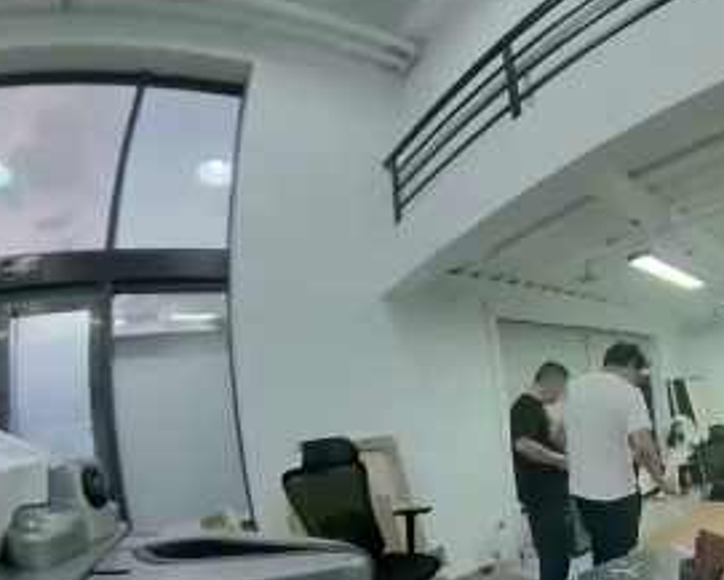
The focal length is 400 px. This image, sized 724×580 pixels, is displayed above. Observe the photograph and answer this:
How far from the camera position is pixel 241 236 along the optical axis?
3619 millimetres

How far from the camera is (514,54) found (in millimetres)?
2707

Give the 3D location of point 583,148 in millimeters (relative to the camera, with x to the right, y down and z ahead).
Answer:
(1008, -764, 1852)

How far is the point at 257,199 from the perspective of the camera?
3.762 meters

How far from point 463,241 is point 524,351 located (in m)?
2.189

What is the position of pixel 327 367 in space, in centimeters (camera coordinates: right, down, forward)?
(-30.2, 62.4, 348.3)

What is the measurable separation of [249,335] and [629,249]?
11.239 feet

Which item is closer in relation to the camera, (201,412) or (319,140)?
(201,412)

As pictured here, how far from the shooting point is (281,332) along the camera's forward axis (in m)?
3.466

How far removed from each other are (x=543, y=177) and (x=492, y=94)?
42.01 inches

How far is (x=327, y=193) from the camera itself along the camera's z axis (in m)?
3.989

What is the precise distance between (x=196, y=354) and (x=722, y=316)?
23.615ft

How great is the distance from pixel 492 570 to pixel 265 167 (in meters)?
4.231

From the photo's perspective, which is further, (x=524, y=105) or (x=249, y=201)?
(x=249, y=201)

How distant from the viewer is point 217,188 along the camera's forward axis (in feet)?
13.030

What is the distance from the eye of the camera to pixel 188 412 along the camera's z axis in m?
3.259

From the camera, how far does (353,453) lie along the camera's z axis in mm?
2327

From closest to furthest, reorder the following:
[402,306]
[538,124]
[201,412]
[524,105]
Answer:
[538,124] → [524,105] → [201,412] → [402,306]

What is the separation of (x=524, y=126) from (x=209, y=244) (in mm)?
2689

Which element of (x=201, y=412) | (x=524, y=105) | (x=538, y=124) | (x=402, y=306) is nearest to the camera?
(x=538, y=124)

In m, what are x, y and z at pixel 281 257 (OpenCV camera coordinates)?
(-0.662, -0.271, 3.668)

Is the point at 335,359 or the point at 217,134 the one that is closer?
the point at 335,359

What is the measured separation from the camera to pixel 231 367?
338.6cm
